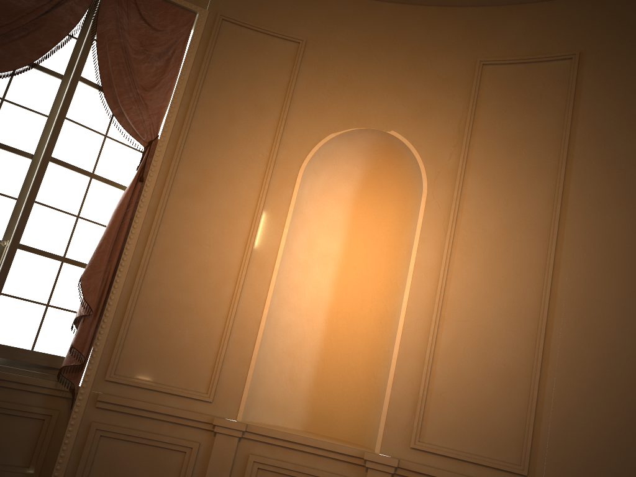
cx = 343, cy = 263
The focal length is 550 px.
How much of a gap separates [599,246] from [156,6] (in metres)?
3.53

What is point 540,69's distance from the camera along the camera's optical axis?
12.8 feet

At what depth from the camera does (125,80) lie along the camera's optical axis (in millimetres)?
3897

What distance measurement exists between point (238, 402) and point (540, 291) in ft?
6.83

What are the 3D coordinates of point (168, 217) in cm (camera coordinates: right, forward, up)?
(-122, 385, 33)

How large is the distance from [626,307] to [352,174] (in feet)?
7.32

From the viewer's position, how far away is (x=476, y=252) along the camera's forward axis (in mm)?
3685

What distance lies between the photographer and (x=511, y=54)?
4.03m

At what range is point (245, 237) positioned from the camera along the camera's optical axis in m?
3.92

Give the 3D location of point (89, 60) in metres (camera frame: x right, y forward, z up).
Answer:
(-1.80, 3.89, 1.44)

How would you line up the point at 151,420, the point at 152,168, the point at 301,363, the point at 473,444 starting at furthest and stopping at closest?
the point at 301,363
the point at 152,168
the point at 151,420
the point at 473,444

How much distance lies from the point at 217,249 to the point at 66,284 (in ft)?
3.38

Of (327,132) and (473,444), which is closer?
(473,444)

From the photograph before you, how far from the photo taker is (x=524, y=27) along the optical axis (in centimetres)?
406

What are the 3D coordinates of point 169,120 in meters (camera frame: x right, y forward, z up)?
(-1.25, 3.96, 1.03)

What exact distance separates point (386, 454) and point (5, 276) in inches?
105

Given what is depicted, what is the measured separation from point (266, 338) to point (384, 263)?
1072 mm

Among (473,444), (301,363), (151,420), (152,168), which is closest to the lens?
(473,444)

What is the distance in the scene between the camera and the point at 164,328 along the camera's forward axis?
12.2ft

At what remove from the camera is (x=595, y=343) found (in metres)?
3.18

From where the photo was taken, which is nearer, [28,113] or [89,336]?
[89,336]

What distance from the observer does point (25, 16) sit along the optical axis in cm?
354

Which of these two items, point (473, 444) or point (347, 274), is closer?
point (473, 444)
